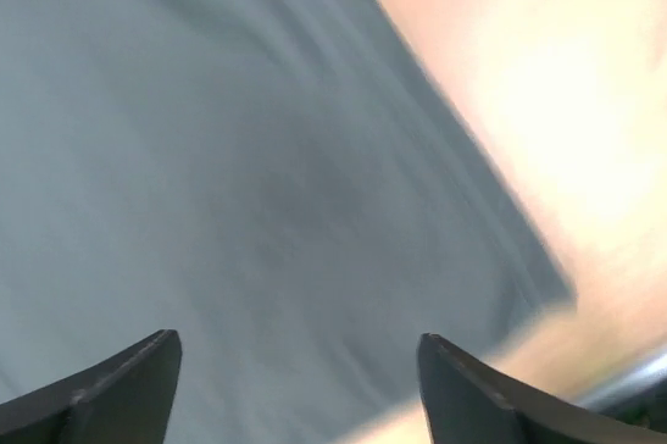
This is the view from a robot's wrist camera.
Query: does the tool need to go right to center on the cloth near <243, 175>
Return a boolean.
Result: False
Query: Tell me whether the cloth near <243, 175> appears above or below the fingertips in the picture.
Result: The cloth near <243, 175> appears above the fingertips in the picture.
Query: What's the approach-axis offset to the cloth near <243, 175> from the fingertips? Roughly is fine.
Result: 10 cm from the fingertips.
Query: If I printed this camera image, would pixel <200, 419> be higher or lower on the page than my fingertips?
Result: Pixel <200, 419> is lower in the camera image.
